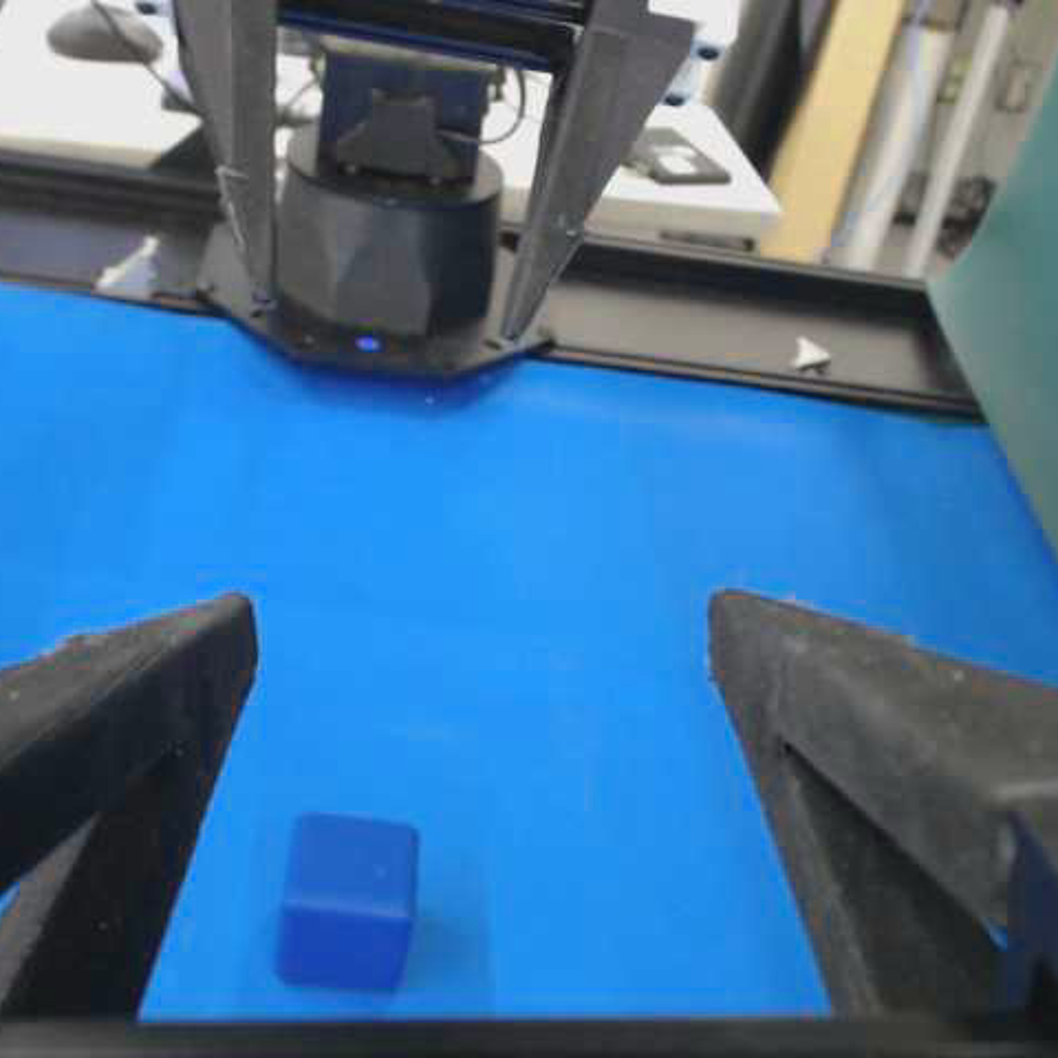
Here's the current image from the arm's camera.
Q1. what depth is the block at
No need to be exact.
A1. 16 in.

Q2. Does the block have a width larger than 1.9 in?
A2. No.

